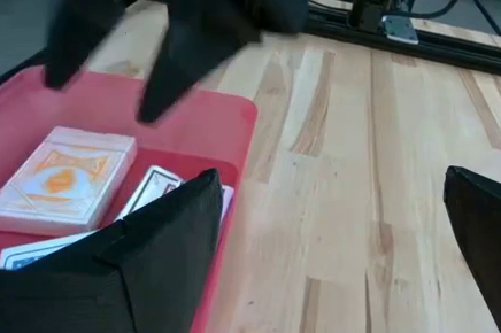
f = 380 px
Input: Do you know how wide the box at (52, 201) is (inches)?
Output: Approximately 3.6in.
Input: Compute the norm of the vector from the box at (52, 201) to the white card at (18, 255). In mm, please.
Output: Approximately 55mm.
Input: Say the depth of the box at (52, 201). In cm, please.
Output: Approximately 25.3cm.
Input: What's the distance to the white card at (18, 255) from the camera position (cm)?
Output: Approximately 20.4cm.
